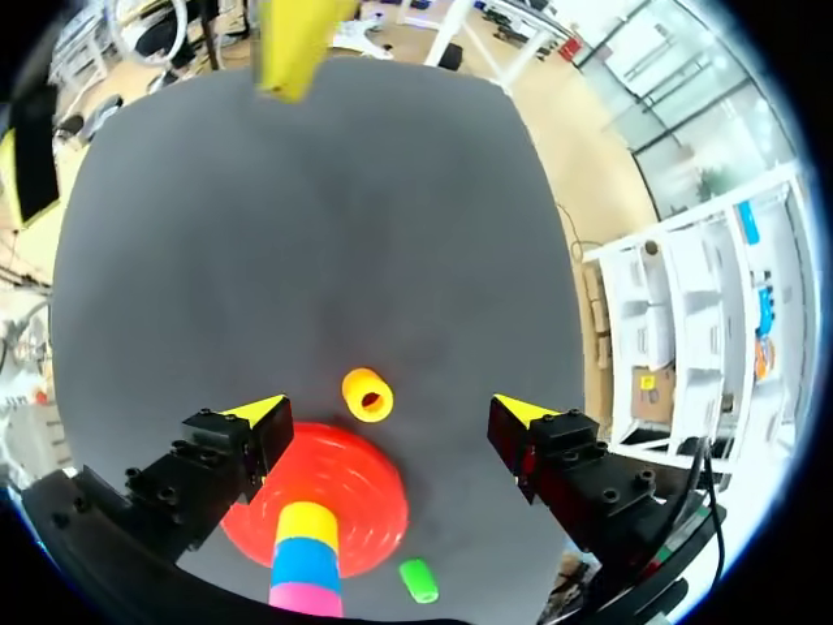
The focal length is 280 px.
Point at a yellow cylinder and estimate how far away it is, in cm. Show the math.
Position in the image: (368, 397)
Opposite edges: (350, 412), (382, 380)
Span in pixels = √((382 - 350)² + (412 - 380)²) = 45 px
Real span ≈ 2.9 cm
Depth = focal length · real span / span in pixels = 280 · 2.9 / 45 = 18.0 cm
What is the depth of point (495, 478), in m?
0.23
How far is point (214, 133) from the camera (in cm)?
20.3
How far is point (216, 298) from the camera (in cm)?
19.3
